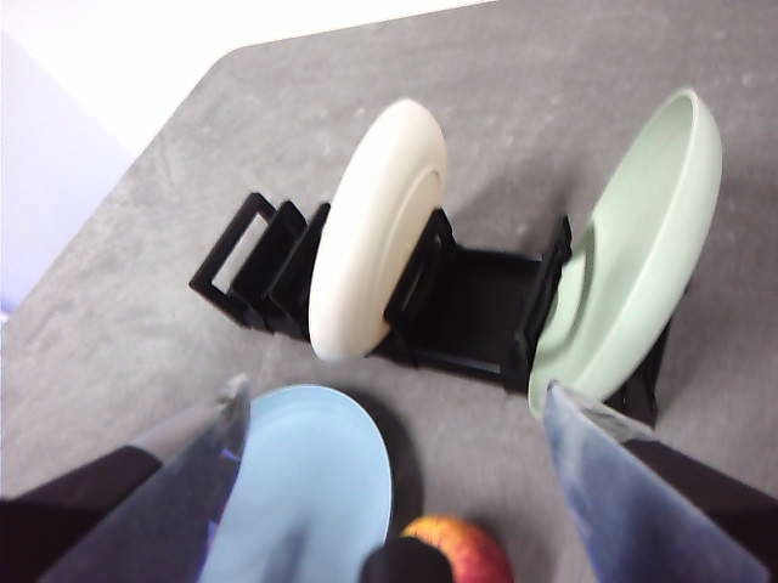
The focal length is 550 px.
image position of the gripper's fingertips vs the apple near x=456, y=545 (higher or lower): higher
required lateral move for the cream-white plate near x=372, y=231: left
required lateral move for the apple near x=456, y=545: right
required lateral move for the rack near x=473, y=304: right
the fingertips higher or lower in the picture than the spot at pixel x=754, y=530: higher
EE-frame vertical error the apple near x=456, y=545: 16.6 cm down
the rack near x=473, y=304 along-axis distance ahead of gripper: 30.6 cm
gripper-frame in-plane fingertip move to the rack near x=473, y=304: 6.3 cm right / 10.4 cm down
